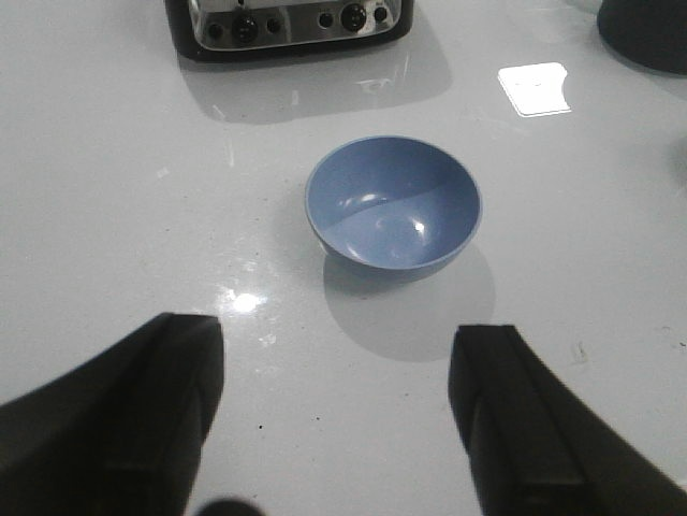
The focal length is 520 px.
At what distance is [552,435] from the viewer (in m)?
0.078

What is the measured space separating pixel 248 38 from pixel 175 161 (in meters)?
0.160

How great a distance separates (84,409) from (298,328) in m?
0.321

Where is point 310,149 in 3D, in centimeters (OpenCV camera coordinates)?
(-3.3, -8.2, 51.1)

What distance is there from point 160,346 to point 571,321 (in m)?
0.363

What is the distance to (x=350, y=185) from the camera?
0.450 meters

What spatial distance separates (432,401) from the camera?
36.0 centimetres

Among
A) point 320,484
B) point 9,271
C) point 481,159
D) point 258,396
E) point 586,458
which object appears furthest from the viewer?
point 481,159

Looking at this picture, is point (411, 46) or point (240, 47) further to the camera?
point (411, 46)

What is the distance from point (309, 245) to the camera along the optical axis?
0.440 metres

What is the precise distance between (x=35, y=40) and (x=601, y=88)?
2.102 feet

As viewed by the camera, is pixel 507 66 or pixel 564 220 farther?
pixel 507 66

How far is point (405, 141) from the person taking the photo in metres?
0.440

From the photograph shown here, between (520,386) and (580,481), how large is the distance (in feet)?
0.067

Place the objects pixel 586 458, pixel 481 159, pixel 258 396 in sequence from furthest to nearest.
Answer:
pixel 481 159, pixel 258 396, pixel 586 458

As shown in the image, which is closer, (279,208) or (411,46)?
(279,208)

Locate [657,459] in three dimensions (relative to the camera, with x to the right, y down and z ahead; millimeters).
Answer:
(200, 144, 339)

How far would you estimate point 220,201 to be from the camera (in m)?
0.469

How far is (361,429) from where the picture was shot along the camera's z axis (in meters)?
0.349

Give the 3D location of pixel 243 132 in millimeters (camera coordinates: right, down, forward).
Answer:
(-101, -101, 524)

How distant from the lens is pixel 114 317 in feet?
1.306

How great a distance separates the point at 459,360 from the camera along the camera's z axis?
0.104 m

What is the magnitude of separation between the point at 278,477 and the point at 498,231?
0.260m
